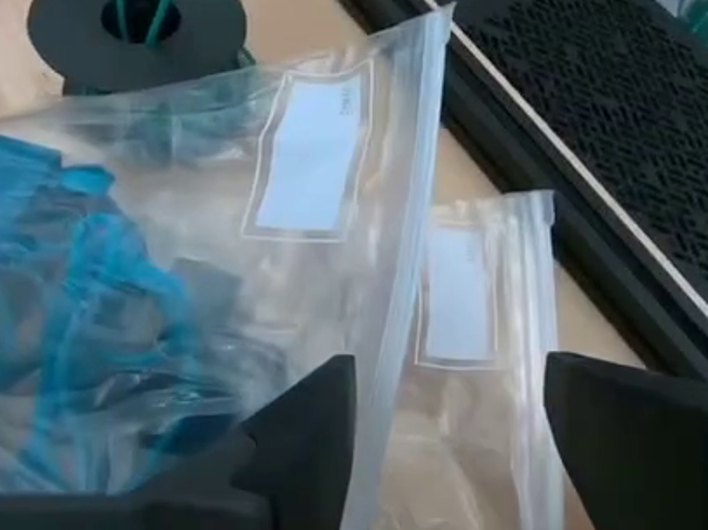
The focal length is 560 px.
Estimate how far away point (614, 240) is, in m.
0.209
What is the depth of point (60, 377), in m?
0.139
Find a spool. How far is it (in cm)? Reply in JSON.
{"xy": [103, 63], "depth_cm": 17.6}
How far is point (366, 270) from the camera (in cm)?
18.4
